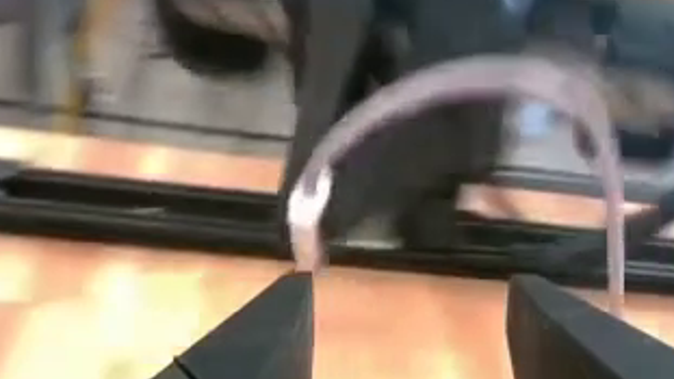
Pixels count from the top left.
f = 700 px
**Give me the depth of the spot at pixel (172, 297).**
47.5 centimeters.

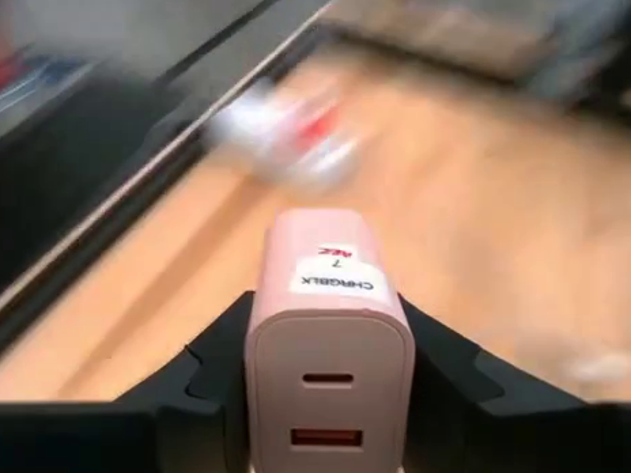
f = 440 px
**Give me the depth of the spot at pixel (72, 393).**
29.2 centimeters.

